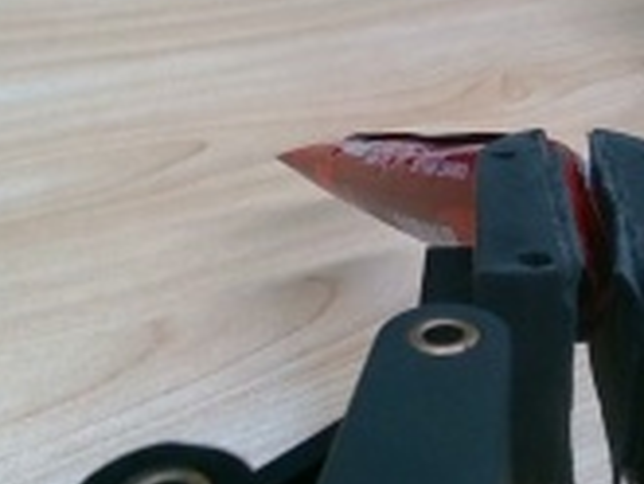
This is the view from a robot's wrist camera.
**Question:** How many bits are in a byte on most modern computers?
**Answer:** A byte has eight bits on most modern computers.

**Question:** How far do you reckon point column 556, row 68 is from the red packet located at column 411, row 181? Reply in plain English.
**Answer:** The vector from point column 556, row 68 to the red packet located at column 411, row 181 has a length of 15.5cm.

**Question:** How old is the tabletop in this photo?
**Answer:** I can't tell the tabletop's age from the photo.

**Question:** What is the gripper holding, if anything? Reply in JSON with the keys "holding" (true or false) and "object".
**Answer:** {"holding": true, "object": "red packet"}

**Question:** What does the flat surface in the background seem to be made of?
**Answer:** It seems to be made of light wood, or something with a wood-grain finish.

